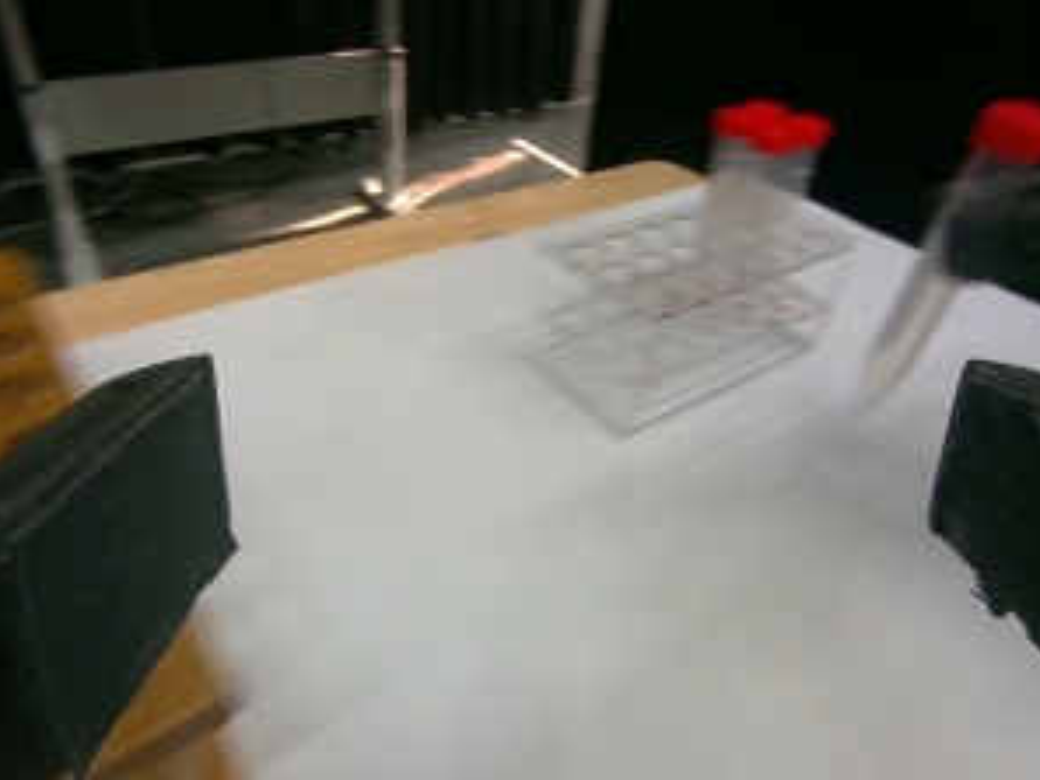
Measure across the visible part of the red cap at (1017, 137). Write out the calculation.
Actual span ≈ 1.8 cm
Edge pixels: (1010, 160), (1028, 103)
Apparent span = √((1028 - 1010)² + (160 - 103)²) = 60 px
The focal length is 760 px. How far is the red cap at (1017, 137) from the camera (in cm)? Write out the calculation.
Depth = focal length · actual span / apparent span = 760 · 1.8 / 60 = 22.8 cm
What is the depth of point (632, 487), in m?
0.345
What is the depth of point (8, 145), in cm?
190.8
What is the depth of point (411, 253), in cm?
55.2
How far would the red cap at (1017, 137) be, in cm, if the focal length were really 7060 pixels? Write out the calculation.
Depth = focal length · actual span / apparent span = 7060 · 1.8 / 60 = 211.8 cm
